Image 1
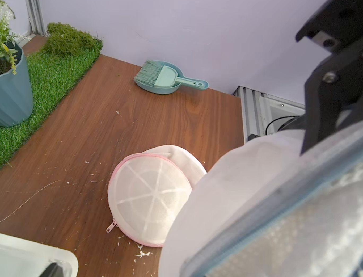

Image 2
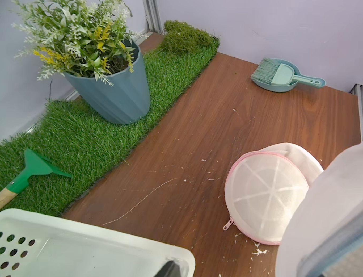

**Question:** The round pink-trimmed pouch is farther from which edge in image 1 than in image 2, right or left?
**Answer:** Right.

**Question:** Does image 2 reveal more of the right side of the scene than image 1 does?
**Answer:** No.

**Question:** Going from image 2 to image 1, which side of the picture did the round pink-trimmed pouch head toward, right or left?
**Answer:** Left.

